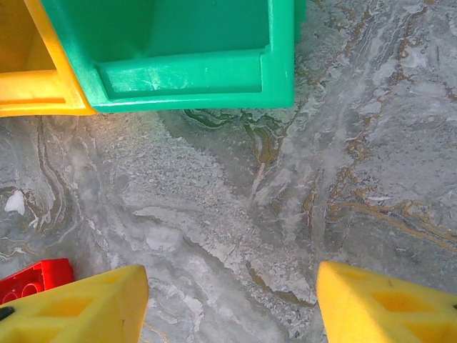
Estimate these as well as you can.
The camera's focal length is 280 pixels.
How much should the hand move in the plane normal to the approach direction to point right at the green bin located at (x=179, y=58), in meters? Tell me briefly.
You'd move 0.026 m left and 0.064 m up.
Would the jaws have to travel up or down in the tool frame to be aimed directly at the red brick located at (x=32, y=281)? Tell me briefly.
Shift down.
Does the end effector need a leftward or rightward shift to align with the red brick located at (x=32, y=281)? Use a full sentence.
With the gripper as reference, the red brick located at (x=32, y=281) sits to the left.
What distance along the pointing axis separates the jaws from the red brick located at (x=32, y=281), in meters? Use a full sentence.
The approach depth from the fingertips to the red brick located at (x=32, y=281) is about 0.057 m.
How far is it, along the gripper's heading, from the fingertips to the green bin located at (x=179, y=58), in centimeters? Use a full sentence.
The fingertips would draw level with the green bin located at (x=179, y=58) after a forward move of 8.1 cm.
